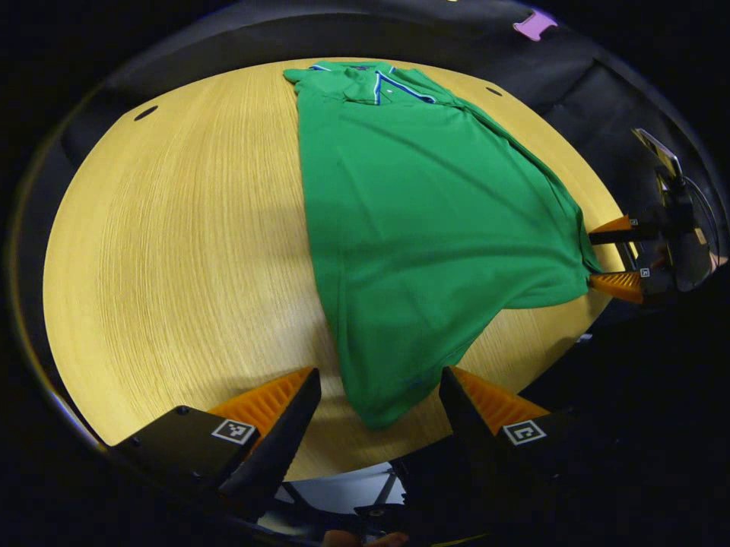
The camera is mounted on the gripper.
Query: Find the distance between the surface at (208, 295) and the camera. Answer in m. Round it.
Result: 0.13 metres.
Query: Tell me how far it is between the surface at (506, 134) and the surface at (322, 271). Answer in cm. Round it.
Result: 33 centimetres.
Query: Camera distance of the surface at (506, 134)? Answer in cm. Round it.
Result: 25 centimetres.
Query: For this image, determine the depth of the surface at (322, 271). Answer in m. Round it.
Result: 0.15 metres.
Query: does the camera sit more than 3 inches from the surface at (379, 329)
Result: Yep.
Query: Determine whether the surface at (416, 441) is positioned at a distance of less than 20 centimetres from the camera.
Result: Yep.
